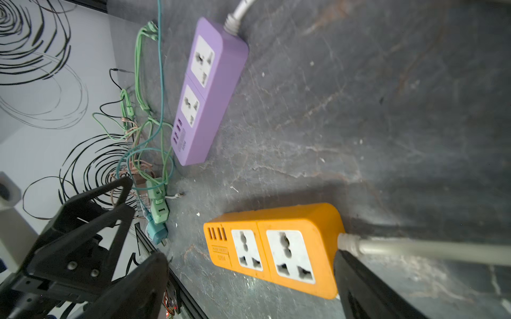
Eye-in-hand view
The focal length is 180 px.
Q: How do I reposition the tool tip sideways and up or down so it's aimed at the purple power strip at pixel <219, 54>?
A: 2.4 cm to the left and 9.3 cm up should do it.
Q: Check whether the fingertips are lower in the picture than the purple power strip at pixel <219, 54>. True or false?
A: True.
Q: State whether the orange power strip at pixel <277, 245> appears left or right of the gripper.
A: Right, no doubt.
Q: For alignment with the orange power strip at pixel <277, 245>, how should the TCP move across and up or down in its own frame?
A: To center the orange power strip at pixel <277, 245> on the tool axis, the gripper moves 2.3 cm to the right and 3.0 cm down.
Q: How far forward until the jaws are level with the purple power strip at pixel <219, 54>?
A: Close to 11.7 cm.
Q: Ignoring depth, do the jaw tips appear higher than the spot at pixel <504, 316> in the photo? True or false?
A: True.
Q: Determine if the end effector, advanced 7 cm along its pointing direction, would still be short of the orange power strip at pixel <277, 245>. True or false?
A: False.
